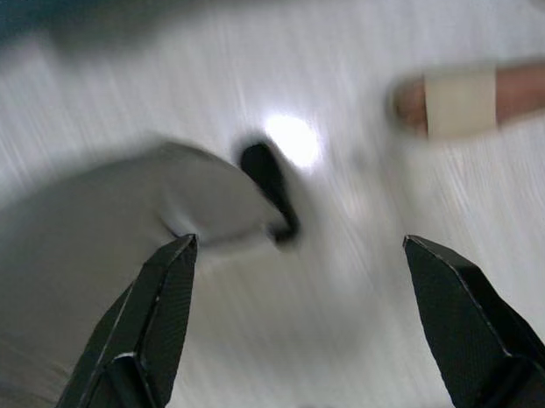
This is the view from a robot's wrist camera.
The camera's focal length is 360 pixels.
In the actual world, the point at 159,297 is how far from the point at 290,64? 0.535 metres
quick q: the point at 529,332 farther from cam than the point at 290,64? No
Determine whether the point at 440,254 is located at a distance greater than 0.2 metres from the camera. No
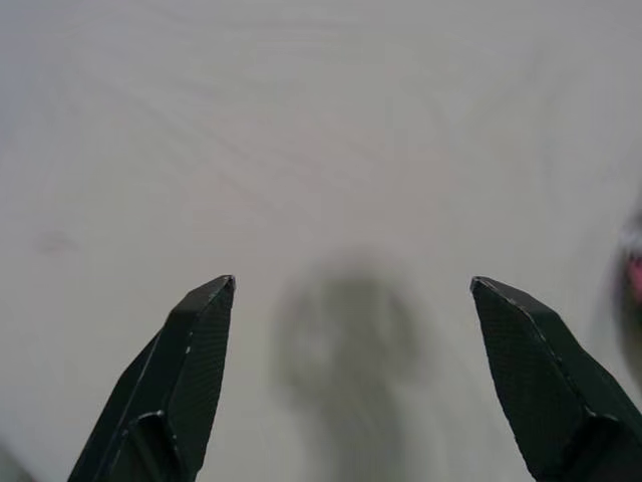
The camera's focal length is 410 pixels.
In the actual world, the point at 340,286 is how far from the point at 314,308? 0.024 metres
quick q: the point at 340,286 farther from cam than the point at 382,92? No
Determine whether the point at 550,327 is located at a distance greater than 0.2 metres from the camera. No
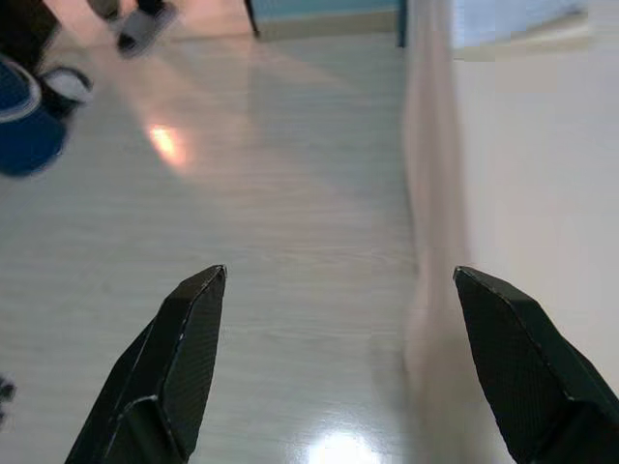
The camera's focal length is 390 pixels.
In the actual world, the point at 73,270 is how far from the point at 50,278? 0.055 metres
quick q: the point at 136,368 farther from cam than the point at 73,270? No
Determine whether the point at 193,246 is located at a distance greater than 1 metre from the camera. No
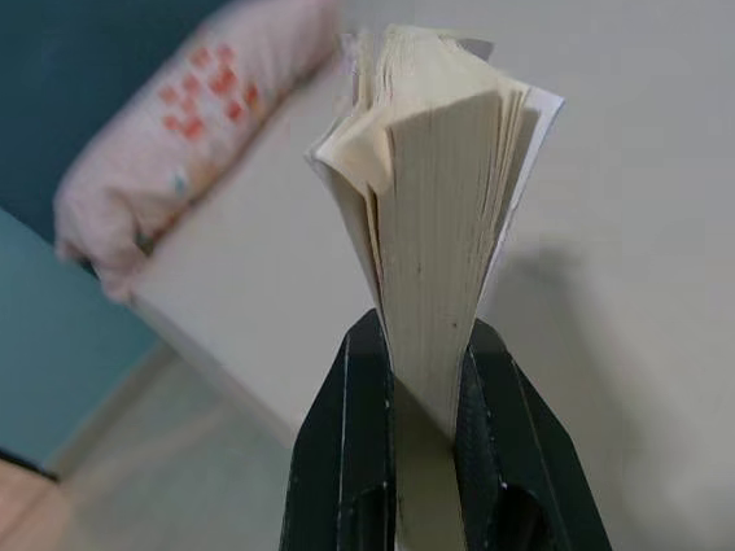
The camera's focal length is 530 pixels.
In the actual world, the point at 381,276 is how far from the point at 169,103? 0.839 metres
quick q: the point at 434,418 farther from cam than the point at 7,93? No
Determine whether the point at 511,178 is located at a distance greater than 0.052 metres from the camera. Yes
